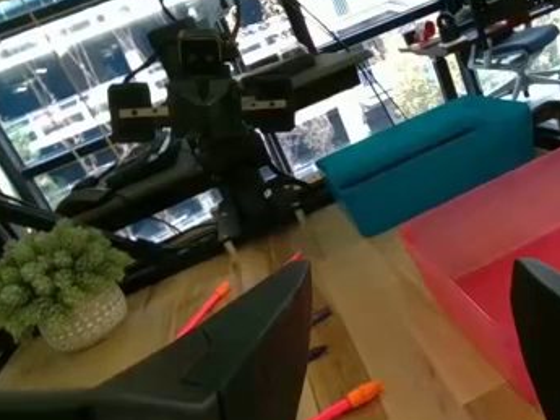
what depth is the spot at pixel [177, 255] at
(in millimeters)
Approximately 771 millimeters.
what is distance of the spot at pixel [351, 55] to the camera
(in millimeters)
Approximately 1102 millimeters.
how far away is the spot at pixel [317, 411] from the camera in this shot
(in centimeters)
Approximately 38.0 centimeters.
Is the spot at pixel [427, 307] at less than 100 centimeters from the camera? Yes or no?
Yes.
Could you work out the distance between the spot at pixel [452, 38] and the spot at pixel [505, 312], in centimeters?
Approximately 222.1 centimeters.
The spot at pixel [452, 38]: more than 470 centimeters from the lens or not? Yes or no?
No.
